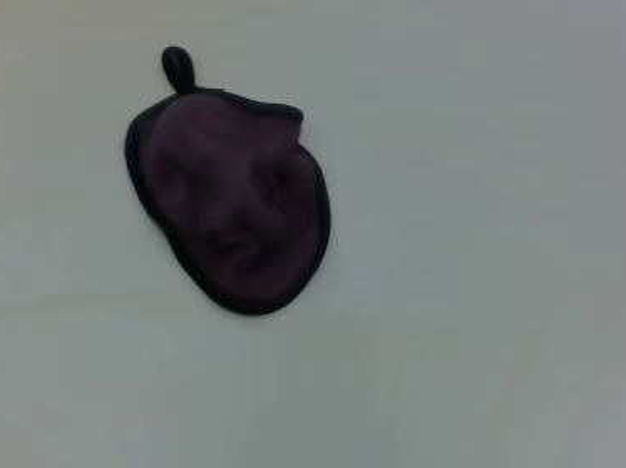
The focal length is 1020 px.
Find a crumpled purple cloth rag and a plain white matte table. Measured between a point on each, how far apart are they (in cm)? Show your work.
Crumpled purple cloth rag: at (233, 199), depth ≈ 58.3 cm
Plain white matte table: at (514, 350), depth ≈ 57.6 cm
Offset in the image plane ≈ 18.1 cm
Depth offset = 58.3 − 57.6 = 0.7 cm
Total distance = √(offset in the image plane² + depth offset²) = √(18.1² + 0.7²) = 18.1 cm
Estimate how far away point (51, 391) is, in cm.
53.4
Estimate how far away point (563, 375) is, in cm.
57.0
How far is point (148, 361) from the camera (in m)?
0.549
